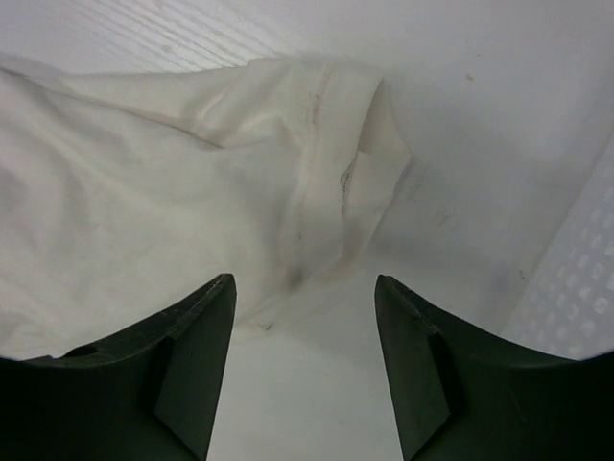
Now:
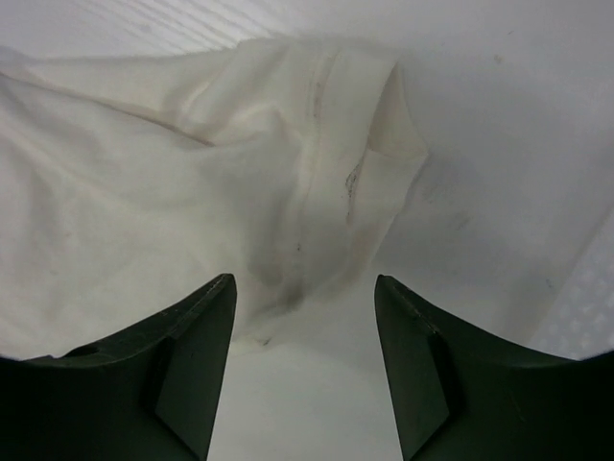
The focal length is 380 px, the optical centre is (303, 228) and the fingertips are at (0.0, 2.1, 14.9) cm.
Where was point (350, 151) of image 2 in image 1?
[344, 153]
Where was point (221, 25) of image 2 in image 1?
[233, 46]
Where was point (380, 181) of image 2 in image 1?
[370, 179]
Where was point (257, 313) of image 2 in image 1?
[261, 301]
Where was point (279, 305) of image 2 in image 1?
[281, 292]
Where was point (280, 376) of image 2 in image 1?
[281, 364]
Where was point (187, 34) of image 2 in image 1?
[203, 53]
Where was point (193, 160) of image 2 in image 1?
[207, 161]
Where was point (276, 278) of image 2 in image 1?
[279, 265]
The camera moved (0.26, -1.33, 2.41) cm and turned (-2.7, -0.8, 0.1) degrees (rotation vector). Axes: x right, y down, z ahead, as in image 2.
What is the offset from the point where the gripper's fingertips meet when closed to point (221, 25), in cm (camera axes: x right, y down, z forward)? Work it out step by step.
Same point in image 1: (233, 46)
Lens distortion: small
Without the rotation = (233, 46) rotated by (2.7, 0.8, -0.1) degrees = (237, 24)
Shift in x = 237 - 221 = 16 px
Pixels from centre = 237 - 303 = -66 px
Depth = (focal length · move right - pixels from centre · move ahead) / shift = (380 · 0.26 - (-66) · 2.41) / 16 = (98.8 - (-159.06)) / 16 = 257.86 / 16 = 16.1 cm
Right of the camera = (x - centre x) · depth / focal length = (221 - 303) · 16.1 / 380 = -3.5 cm
Down from the camera = (y - centre y) · depth / focal length = (25 - 228) · 16.1 / 380 = -8.6 cm
Offset = (right, down, depth) - fingertips = (-3.5, -8.6, 16.1) - (0.0, 2.1, 14.9) = (-3.5, -10.7, 1.2) cm
Would closing now pinch that exact spot? no
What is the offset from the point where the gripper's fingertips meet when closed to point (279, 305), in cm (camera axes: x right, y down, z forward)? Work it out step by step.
Same point in image 1: (281, 292)
Lens distortion: small
Without the rotation = (281, 292) rotated by (2.7, 0.8, -0.1) degrees = (287, 274)
Shift in y = 274 - 305 = -31 px
Pixels from centre = 274 - 228 = 46 px
Depth = (focal length · move down - pixels from centre · move ahead) / shift = (380 · (-1.33) - 46 · 2.41) / (-31) = (-505.4 - 110.86) / (-31) = -616.26 / (-31) = 19.9 cm
Right of the camera = (x - centre x) · depth / focal length = (279 - 303) · 19.9 / 380 = -1.3 cm
Down from the camera = (y - centre y) · depth / focal length = (305 - 228) · 19.9 / 380 = 4.0 cm
Offset = (right, down, depth) - fingertips = (-1.3, 4.0, 19.9) - (0.0, 2.1, 14.9) = (-1.3, 1.9, 5.0) cm
Would closing now pinch that exact spot? no
